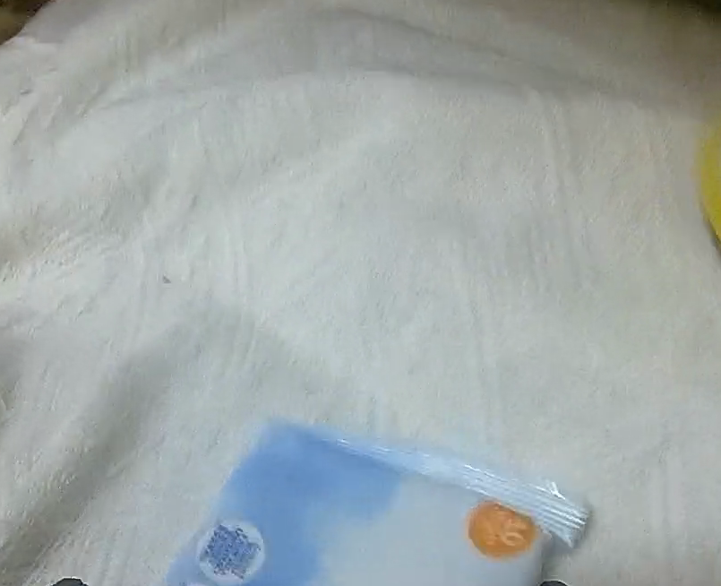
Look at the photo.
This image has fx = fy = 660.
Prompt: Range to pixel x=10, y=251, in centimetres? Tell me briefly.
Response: Judging by eye, pixel x=10, y=251 is 24.0 centimeters from the camera.

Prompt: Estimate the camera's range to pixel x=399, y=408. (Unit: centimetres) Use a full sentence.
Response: The distance between the camera and pixel x=399, y=408 comes out to 19.0 centimeters.

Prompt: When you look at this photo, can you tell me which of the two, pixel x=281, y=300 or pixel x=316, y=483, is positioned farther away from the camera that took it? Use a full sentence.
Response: Comparing pixel x=316, y=483 and pixel x=281, y=300, the more distant object is pixel x=281, y=300.

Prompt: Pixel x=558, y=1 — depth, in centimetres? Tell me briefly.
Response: Pixel x=558, y=1 has a depth from the camera of 31.9 centimeters.

